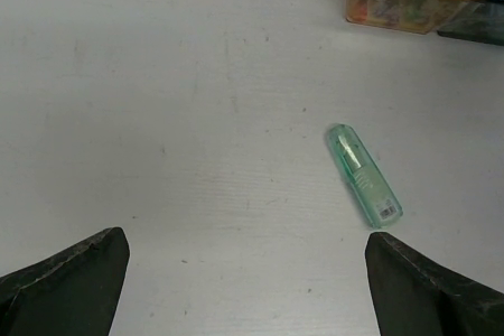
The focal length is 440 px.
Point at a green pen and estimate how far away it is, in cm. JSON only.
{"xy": [382, 208], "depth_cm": 33.0}
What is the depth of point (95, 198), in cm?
31.0
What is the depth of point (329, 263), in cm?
33.2
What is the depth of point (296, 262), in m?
0.328
